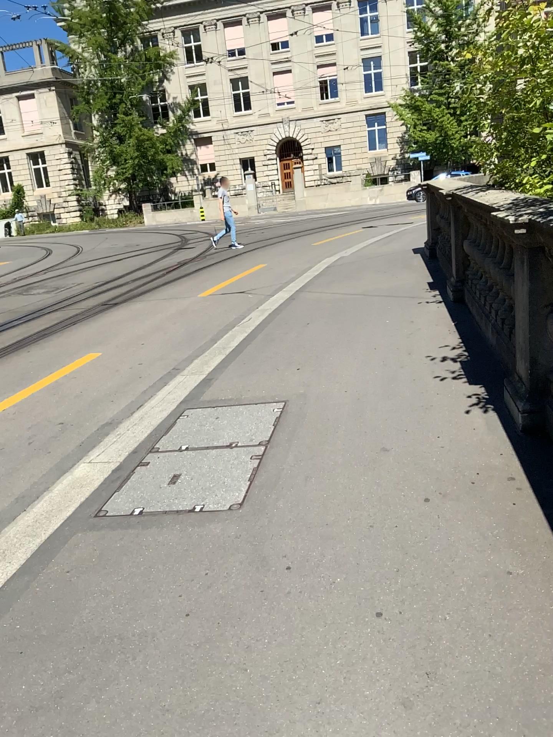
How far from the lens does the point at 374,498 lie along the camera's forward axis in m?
2.65

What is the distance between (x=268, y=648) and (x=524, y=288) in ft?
7.02

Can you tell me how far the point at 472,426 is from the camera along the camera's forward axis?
3.22 meters

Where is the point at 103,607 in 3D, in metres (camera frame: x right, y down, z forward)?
(-0.62, 0.86, 2.19)

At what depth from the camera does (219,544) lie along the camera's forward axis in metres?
2.49

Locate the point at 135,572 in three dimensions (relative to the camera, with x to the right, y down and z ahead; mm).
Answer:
(-547, 795, 2373)

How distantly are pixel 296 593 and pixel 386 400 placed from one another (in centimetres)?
181

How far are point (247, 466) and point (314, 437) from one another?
0.43m

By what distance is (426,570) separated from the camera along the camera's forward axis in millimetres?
2139

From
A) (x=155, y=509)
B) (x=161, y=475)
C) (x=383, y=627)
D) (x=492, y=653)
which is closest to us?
(x=492, y=653)

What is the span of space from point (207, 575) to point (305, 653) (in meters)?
0.57

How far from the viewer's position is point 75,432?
4.18 metres

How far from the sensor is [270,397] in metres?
4.07

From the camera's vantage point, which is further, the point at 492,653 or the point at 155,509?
the point at 155,509

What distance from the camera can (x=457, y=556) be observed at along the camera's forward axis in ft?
7.19

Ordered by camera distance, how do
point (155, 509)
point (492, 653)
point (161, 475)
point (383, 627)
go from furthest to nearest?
point (161, 475), point (155, 509), point (383, 627), point (492, 653)

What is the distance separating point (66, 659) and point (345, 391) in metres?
2.40

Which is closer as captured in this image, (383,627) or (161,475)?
(383,627)

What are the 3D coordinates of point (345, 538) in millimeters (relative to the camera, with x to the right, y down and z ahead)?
(264, 668, 2393)

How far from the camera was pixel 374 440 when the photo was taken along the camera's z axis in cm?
321

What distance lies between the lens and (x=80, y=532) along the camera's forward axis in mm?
2742

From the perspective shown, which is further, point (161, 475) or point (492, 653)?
point (161, 475)

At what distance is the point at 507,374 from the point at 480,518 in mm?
1569
